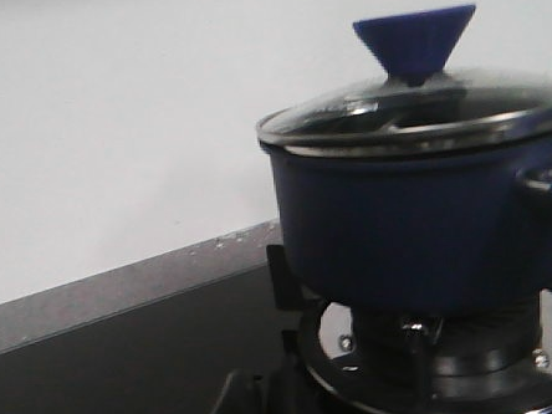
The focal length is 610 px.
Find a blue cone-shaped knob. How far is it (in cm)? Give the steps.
Pixel: (413, 40)
Opposite edges: (413, 12), (423, 81)
Size in the image = √((423 − 413)² + (81 − 12)²) = 70 px
Real size ≈ 3.5 cm
Depth = focal length × real size / size in the image = 610 × 3.5 / 70 = 30.5 cm
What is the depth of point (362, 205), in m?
0.280
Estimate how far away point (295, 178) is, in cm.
30.1
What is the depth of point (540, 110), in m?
0.254
